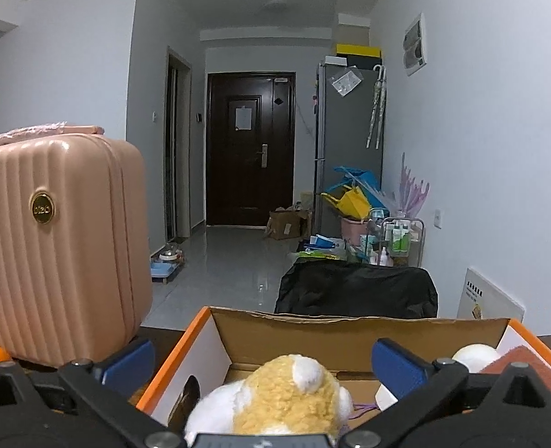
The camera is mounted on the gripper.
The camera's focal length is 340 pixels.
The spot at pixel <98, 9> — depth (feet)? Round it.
7 ft
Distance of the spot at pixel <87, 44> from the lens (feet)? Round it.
7 ft
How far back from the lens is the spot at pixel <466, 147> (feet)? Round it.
4 ft
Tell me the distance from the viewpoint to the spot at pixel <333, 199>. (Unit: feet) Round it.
9 ft
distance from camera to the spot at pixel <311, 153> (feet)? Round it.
15 ft
